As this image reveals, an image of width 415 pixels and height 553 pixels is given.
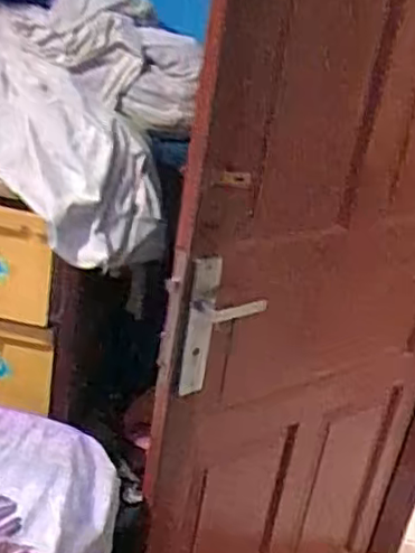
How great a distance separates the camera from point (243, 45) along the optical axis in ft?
3.73

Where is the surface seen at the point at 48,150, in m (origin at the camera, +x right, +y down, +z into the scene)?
(-0.261, -0.205, 1.224)

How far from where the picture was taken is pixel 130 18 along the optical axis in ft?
4.13

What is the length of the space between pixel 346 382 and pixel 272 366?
0.26 meters

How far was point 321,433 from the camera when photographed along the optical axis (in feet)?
4.79

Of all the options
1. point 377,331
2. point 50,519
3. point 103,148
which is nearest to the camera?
point 50,519

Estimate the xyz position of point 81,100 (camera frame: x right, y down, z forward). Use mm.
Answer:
(-199, -275, 1182)

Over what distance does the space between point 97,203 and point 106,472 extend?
1.410 ft

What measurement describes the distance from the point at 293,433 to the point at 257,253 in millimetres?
416

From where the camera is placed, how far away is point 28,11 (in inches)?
49.35

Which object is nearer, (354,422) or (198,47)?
(198,47)

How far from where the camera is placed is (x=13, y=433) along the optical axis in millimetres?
1166

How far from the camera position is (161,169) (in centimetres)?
128.6

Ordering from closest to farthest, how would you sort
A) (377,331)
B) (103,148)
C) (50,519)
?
1. (50,519)
2. (103,148)
3. (377,331)

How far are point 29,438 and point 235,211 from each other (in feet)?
1.60

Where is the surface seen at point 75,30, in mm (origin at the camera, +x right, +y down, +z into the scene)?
(-218, -401, 1247)

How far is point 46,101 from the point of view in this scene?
1.21 meters

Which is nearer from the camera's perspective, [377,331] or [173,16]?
[173,16]

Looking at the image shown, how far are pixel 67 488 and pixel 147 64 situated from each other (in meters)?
0.70

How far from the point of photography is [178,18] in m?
1.21

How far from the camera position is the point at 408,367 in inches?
59.71

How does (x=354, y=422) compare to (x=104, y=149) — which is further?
(x=354, y=422)

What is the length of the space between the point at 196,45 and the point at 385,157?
1.144 ft
